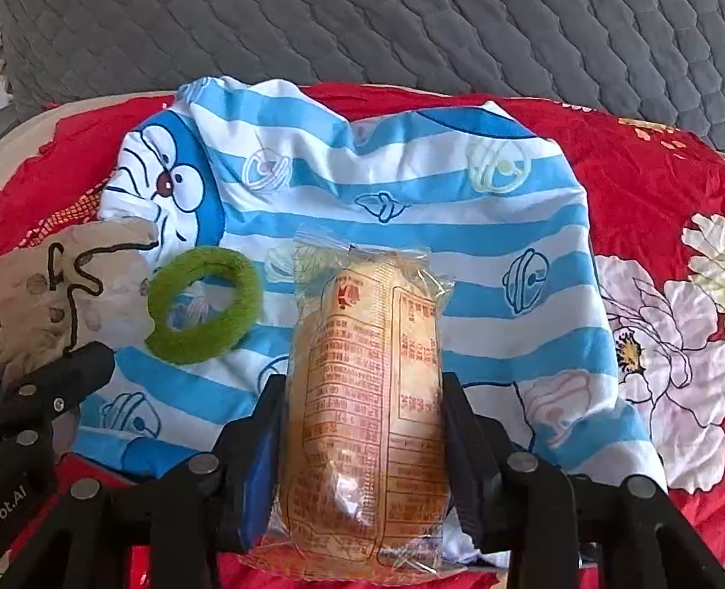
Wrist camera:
Which is closest to the camera between the point at (400, 285) and the point at (429, 250)?

point at (400, 285)

Which is the closer of the two, the point at (464, 126) or the point at (605, 346)?

point at (605, 346)

how far away is the point at (186, 112) from the camera in this shot
Use inches. Leave out the unit.

9.4

